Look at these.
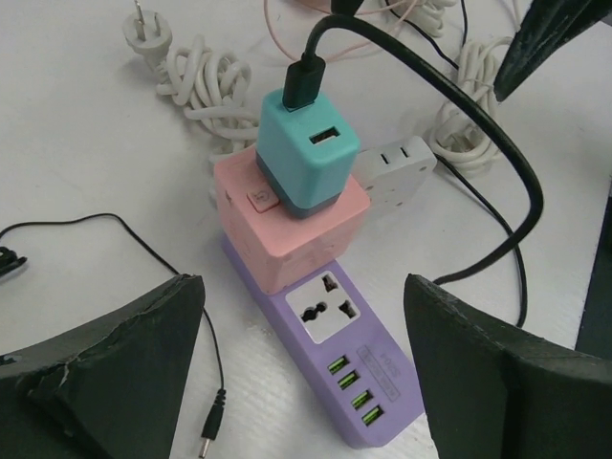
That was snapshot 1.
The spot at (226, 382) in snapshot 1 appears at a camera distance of 239 mm.
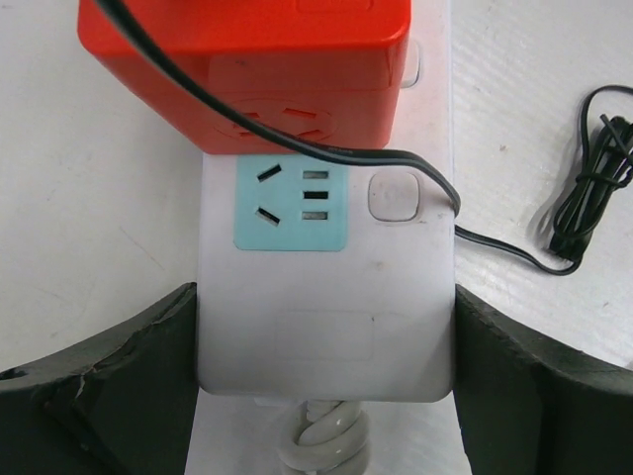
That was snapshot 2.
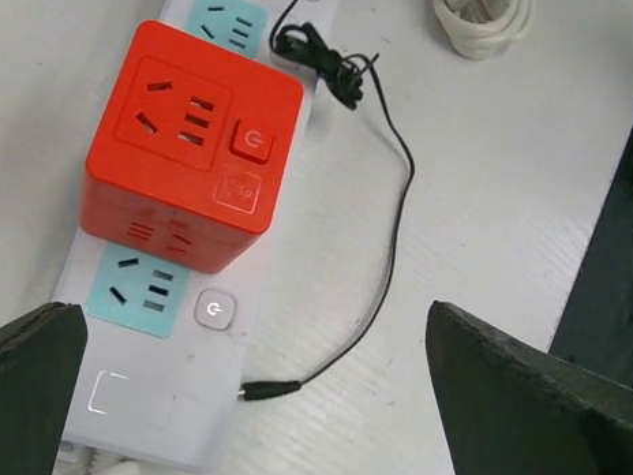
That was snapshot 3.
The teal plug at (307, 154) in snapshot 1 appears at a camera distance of 154 mm.
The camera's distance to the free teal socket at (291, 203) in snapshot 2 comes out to 122 mm.
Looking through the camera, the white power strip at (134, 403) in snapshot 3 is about 209 mm away.
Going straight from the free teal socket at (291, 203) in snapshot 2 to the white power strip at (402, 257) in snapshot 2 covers 35 mm.
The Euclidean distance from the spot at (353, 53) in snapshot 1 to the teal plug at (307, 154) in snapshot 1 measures 283 mm.
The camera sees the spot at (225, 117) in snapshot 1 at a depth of 293 mm.
